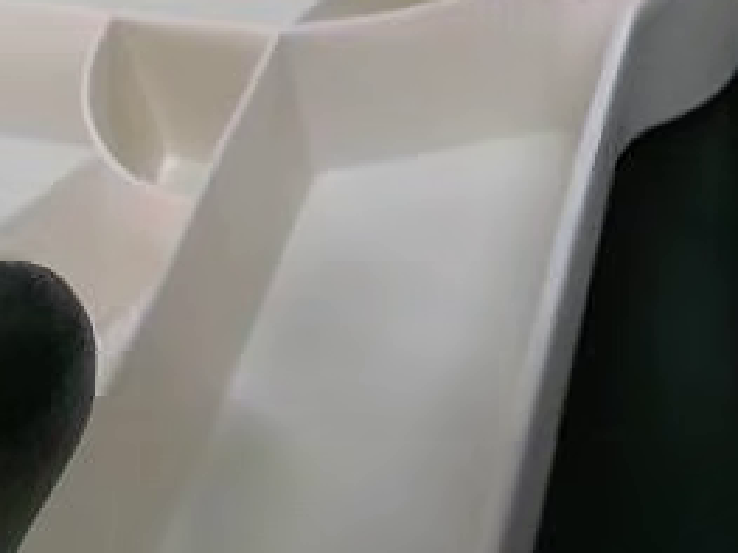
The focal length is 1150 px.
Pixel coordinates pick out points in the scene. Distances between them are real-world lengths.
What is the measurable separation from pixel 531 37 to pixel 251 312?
0.062 metres

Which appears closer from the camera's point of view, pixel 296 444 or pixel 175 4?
pixel 296 444

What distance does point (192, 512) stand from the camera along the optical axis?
0.158m

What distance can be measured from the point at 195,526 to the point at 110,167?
0.063m

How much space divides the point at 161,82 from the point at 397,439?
0.282ft

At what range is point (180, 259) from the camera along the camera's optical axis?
16.0 centimetres

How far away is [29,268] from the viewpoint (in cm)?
9.9

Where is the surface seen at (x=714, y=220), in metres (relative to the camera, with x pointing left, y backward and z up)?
(-0.056, -0.185, 0.009)

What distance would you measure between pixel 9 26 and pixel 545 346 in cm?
12.5

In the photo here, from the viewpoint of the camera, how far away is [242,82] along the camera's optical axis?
0.195m

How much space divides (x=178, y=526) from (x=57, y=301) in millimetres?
69

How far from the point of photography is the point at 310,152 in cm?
19.2

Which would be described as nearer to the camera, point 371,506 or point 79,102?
point 371,506

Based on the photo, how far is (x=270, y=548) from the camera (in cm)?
14.8

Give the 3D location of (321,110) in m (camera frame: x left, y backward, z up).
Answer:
(0.008, -0.190, 0.028)

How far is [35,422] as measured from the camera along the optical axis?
87 millimetres

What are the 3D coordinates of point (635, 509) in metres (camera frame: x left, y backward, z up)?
(-0.036, -0.154, -0.031)

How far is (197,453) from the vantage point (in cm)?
16.2

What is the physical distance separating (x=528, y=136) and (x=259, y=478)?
7.0 cm

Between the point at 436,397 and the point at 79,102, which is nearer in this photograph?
the point at 436,397

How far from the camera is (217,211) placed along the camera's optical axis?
16.9cm
